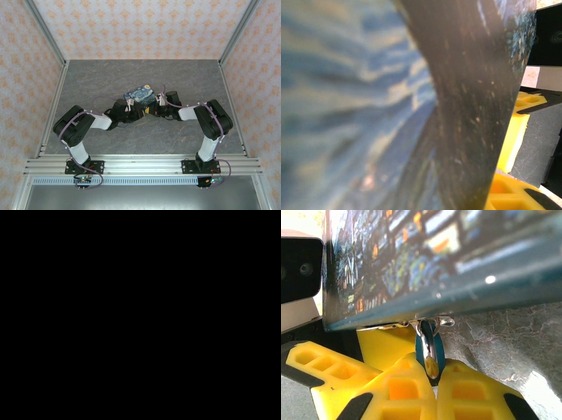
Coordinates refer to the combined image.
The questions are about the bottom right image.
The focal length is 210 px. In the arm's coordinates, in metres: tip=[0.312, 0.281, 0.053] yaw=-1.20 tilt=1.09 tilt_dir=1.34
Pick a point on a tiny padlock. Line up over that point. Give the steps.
Tiny padlock: pixel (427, 353)
Where the gripper would land: (495, 357)
Gap right in the image ≈ 0.009 m, after correcting for the viewing angle (in raw pixels, the point is left of the landing spot)
Gap up in the image ≈ 0.009 m
Image right, in the arm's axes = (cos(yaw), sin(yaw)) = (cos(-1.20), sin(-1.20)) = (0.362, -0.932)
Image up, in the arm's axes = (-sin(yaw), cos(yaw)) = (0.932, 0.362)
Move = gap right · image right + gap up · image up = 0.009 · (0.362, -0.932) + 0.009 · (0.932, 0.362) = (0.012, -0.005) m
Target = tip + move = (0.312, 0.281) + (0.012, -0.005) = (0.324, 0.276) m
Distance to move = √(0.012² + (-0.005)²) = 0.013 m
Lined up before the move (within 0.02 m)? 0.013 < 0.02, so yes
